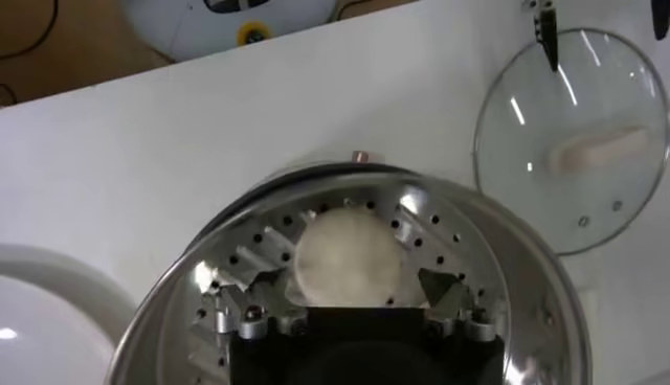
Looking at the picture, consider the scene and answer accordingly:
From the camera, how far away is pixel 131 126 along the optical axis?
1.162 feet

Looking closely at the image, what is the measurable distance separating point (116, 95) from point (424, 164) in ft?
1.127

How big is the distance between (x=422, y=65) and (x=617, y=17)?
0.270 meters

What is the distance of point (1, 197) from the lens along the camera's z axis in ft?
1.125

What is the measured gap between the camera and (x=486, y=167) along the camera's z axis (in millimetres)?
428

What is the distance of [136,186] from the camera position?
1.190ft

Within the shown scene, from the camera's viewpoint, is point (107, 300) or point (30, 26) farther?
point (30, 26)

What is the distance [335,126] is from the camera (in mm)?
390

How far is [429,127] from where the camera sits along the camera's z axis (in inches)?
16.04

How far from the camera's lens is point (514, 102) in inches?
16.63

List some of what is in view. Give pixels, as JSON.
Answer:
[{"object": "perforated floor", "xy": [461, 251]}, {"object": "baozi", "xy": [345, 251]}]

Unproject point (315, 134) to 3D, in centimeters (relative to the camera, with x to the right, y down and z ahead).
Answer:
(-2.6, -6.7, 38.8)

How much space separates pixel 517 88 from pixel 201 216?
1.332 feet

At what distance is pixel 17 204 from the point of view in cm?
34.6

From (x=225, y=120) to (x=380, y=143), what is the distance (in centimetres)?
17.5

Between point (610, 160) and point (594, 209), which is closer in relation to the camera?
point (610, 160)

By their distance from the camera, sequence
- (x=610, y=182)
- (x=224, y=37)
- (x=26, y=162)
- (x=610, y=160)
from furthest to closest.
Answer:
1. (x=224, y=37)
2. (x=610, y=182)
3. (x=610, y=160)
4. (x=26, y=162)

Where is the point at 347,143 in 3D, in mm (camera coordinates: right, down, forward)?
(9, -58, 395)
